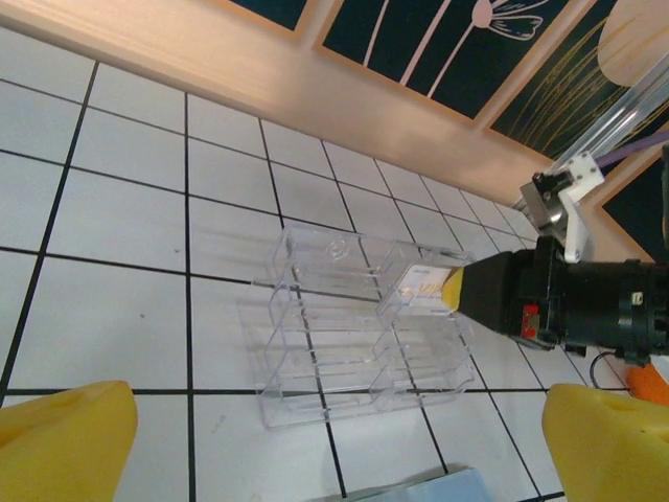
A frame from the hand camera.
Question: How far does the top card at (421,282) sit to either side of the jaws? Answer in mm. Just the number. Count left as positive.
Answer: -70

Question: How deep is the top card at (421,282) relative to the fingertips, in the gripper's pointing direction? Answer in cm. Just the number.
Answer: 22.4

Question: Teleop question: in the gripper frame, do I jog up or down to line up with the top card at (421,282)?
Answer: down

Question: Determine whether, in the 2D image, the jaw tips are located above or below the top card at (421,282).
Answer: below

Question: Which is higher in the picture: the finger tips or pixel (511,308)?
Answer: pixel (511,308)

